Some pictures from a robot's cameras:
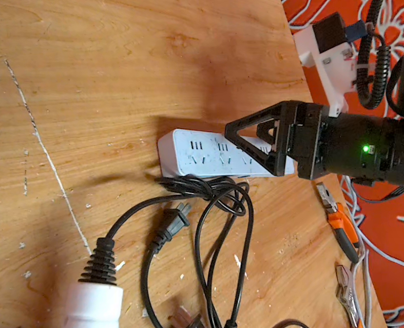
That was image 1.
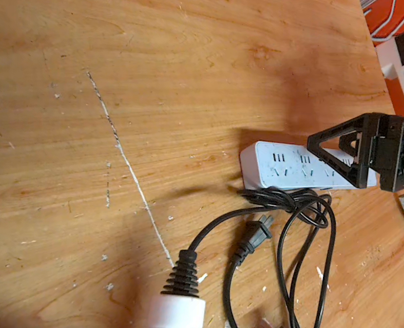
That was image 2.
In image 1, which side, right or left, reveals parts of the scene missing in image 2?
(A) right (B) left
(A)
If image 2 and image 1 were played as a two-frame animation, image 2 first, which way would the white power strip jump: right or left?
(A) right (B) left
(B)
